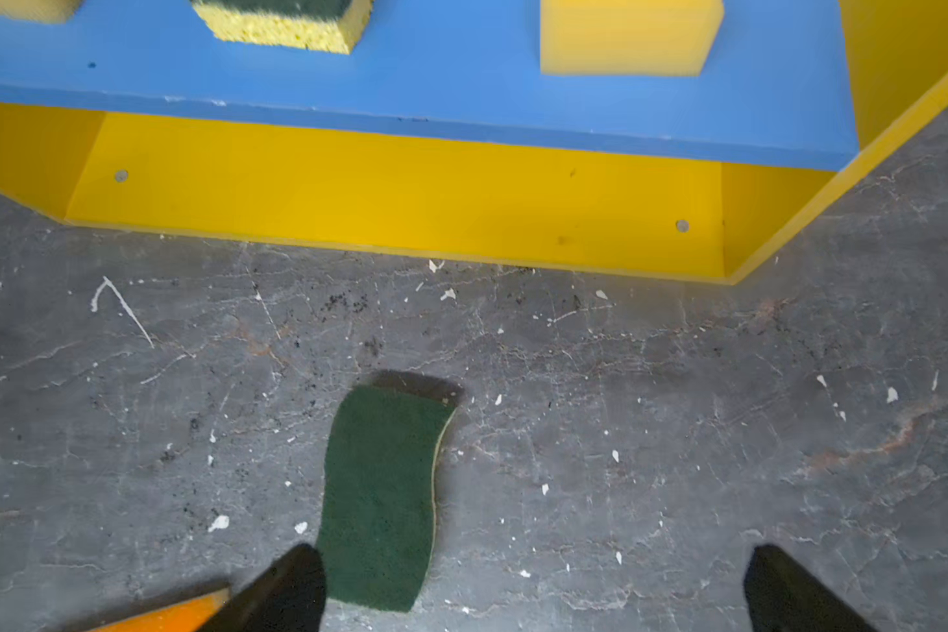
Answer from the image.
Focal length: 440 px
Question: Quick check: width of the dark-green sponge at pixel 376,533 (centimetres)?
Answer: about 6.6 cm

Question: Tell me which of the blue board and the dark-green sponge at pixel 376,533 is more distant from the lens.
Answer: the dark-green sponge

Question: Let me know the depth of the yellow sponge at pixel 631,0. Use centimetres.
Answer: about 17.1 cm

